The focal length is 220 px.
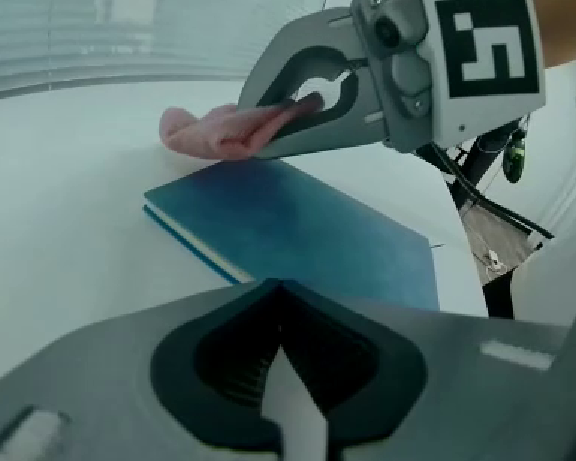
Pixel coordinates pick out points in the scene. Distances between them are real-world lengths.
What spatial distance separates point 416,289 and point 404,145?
107 mm

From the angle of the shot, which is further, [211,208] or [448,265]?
[448,265]

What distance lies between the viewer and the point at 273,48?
11.5 centimetres

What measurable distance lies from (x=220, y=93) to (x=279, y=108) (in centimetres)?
36.4

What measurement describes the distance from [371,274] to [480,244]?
2640 mm

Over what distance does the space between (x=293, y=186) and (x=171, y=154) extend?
4.91 inches

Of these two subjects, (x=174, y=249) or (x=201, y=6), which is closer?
(x=174, y=249)

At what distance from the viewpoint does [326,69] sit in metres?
0.133

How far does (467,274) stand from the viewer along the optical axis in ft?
0.690

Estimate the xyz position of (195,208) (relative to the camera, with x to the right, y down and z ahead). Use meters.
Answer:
(-0.064, -0.013, 0.150)

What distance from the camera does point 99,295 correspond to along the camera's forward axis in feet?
0.303

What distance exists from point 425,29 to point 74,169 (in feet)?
0.836

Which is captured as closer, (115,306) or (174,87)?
(115,306)

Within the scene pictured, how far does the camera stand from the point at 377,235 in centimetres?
20.0

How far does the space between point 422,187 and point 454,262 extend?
17.8 cm

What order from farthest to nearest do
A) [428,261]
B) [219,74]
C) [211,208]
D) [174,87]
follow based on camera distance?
[219,74], [174,87], [428,261], [211,208]

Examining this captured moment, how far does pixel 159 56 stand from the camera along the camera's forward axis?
0.324 metres

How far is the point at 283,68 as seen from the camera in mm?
120

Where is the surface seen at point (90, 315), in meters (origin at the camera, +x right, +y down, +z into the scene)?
(-0.089, 0.044, 0.085)

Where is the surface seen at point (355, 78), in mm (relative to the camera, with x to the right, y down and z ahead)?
(45, -95, 120)

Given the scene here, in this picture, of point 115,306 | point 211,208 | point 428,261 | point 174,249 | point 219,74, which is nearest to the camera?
point 115,306

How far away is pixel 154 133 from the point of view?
0.211m

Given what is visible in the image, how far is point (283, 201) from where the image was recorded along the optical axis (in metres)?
0.190
